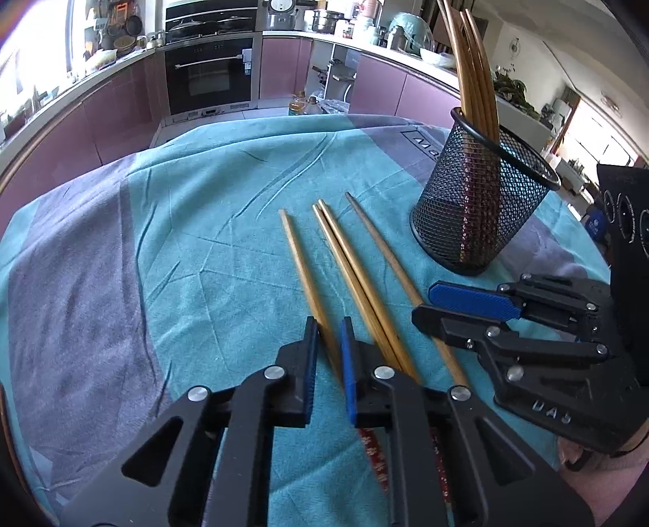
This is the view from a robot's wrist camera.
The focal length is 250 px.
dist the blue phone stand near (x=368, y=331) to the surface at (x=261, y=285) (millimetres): No blue phone stand visible.
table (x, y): (x=203, y=243)
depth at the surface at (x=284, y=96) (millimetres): 1916
